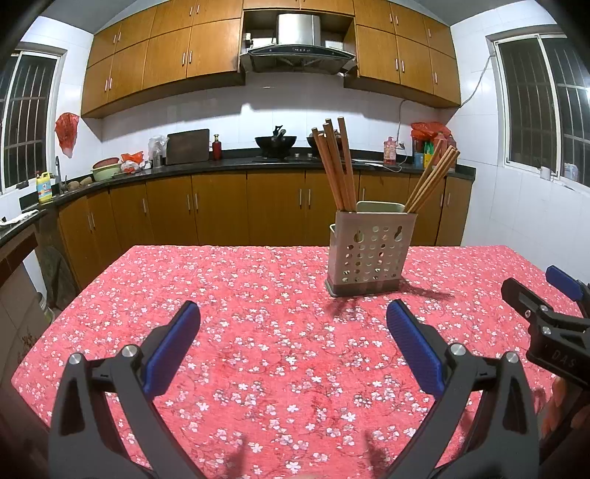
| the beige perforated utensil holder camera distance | 34.0 centimeters. |
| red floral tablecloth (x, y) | (258, 332) |
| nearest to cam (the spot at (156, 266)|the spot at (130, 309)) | The spot at (130, 309). |
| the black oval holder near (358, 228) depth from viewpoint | Not in frame. |
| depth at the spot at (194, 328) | 10.2 centimeters. |
